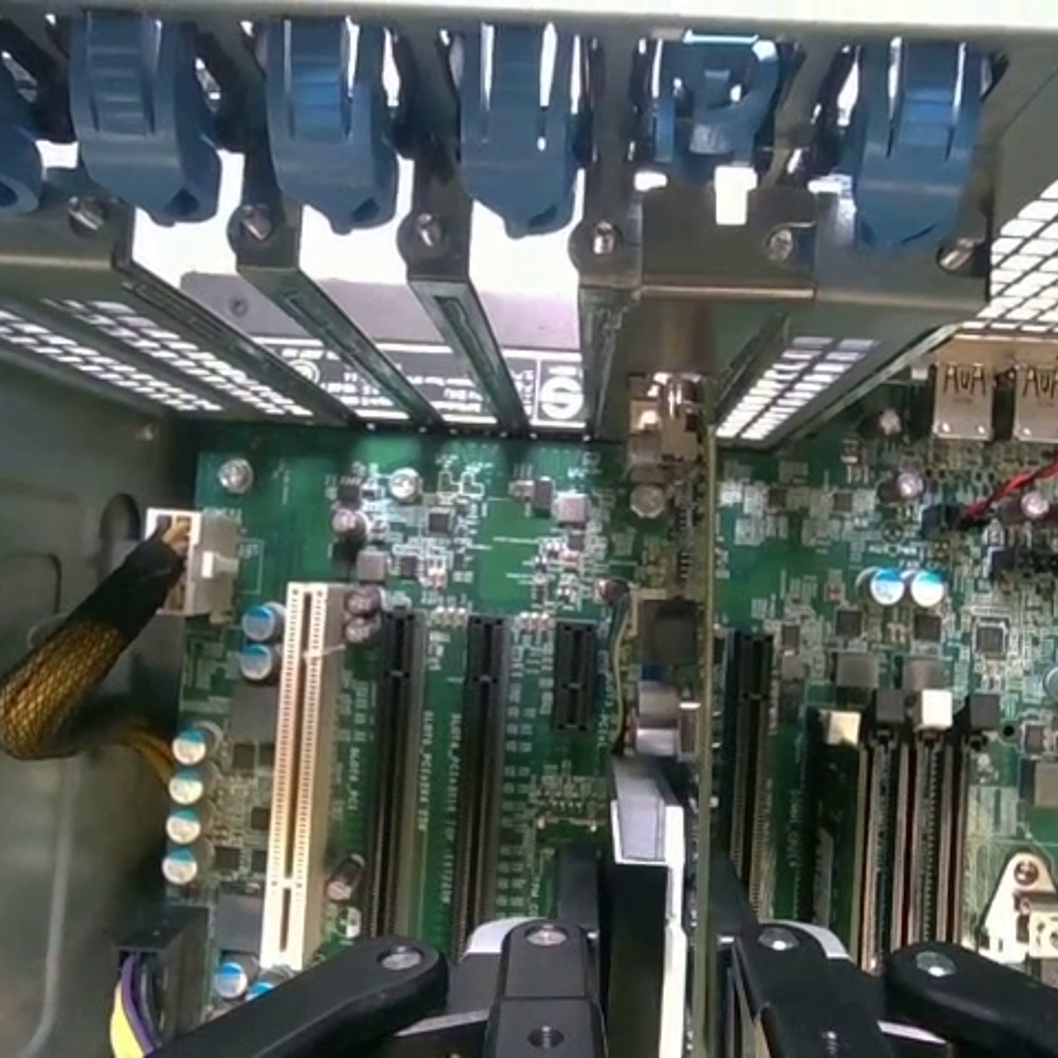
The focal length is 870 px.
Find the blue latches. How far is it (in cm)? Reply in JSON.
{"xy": [512, 113], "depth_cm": 8.6}
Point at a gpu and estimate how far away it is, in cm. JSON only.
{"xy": [684, 574], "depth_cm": 20.6}
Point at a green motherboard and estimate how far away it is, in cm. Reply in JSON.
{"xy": [424, 554], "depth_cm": 20.9}
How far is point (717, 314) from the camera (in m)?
0.107
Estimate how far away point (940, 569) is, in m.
0.206
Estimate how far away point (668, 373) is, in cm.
14.3
